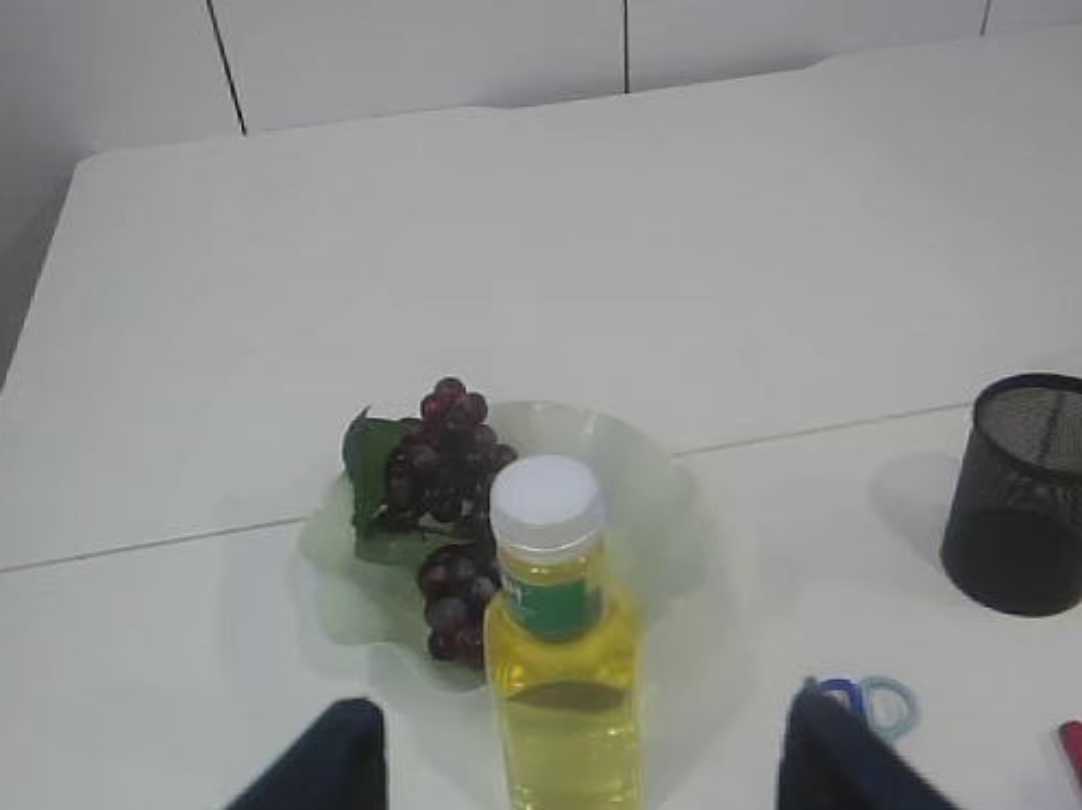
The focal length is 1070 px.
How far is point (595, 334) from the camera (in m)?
0.795
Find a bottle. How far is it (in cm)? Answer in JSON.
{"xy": [558, 626], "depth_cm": 39.7}
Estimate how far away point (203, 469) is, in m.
0.707
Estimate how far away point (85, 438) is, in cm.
73.8
